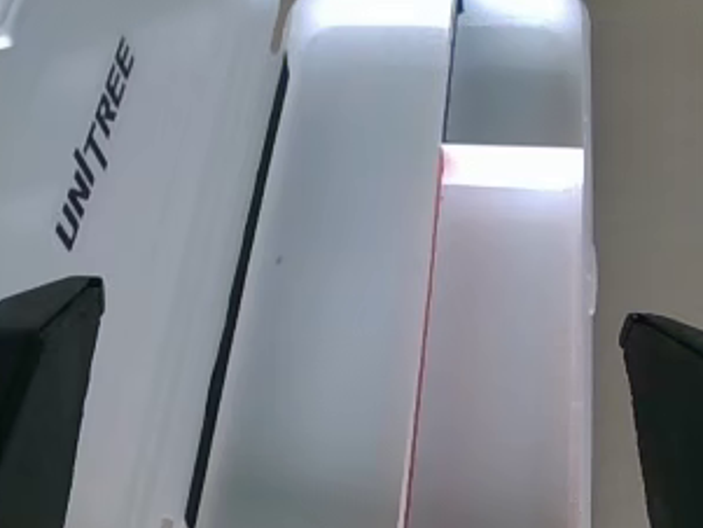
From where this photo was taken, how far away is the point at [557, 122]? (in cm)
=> 26.4
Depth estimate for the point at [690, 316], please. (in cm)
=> 22.4
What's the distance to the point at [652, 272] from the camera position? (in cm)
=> 23.2
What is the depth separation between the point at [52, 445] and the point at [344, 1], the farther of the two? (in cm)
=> 19.5
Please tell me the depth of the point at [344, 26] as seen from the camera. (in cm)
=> 29.6
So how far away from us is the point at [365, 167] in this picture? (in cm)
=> 26.1
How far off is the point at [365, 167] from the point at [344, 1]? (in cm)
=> 6.5
